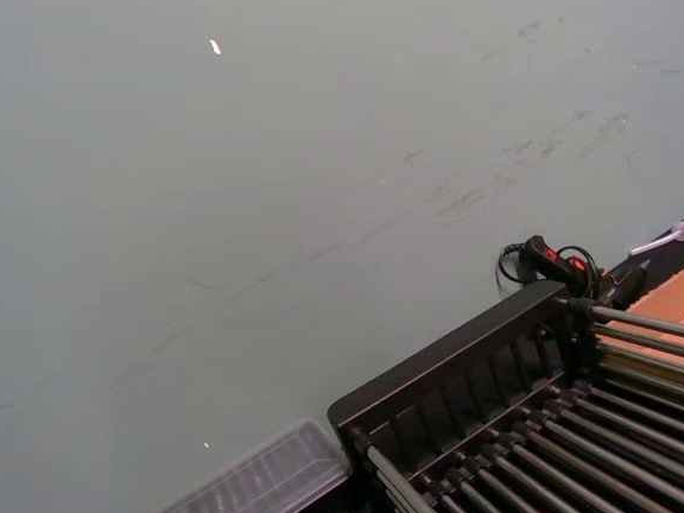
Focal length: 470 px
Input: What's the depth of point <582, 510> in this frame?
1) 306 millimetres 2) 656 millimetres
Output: 1) 306 millimetres
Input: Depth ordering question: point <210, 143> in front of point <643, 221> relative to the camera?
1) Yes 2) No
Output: 1) Yes
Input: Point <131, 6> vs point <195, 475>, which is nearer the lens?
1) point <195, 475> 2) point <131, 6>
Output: 2) point <131, 6>
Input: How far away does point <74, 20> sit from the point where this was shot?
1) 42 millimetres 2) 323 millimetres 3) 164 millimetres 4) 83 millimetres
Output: 2) 323 millimetres
